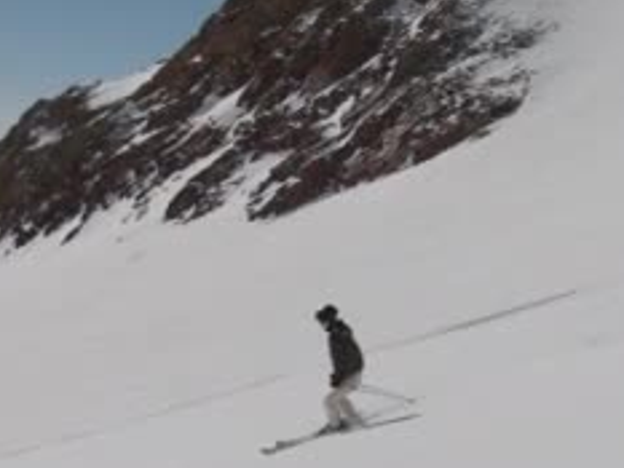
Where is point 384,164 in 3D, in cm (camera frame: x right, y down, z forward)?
(284, -271, 4149)

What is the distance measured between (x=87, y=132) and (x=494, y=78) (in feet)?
104

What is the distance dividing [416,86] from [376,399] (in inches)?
1187

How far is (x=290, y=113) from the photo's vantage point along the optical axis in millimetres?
50000

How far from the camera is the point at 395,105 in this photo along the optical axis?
43.6 meters

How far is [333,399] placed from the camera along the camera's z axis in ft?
43.0

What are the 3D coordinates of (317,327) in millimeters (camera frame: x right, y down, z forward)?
(148, 2429, 27486)

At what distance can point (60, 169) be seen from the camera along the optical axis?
6390 cm

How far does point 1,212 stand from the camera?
67455 mm

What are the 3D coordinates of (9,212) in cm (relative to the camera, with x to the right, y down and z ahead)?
(-1821, -125, 6619)

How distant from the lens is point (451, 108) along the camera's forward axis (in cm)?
4153

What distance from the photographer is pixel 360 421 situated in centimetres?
1309

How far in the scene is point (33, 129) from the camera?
255ft

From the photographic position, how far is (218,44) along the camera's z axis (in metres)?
64.1

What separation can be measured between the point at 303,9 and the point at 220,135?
31.3 ft

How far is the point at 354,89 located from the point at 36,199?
24.3 m
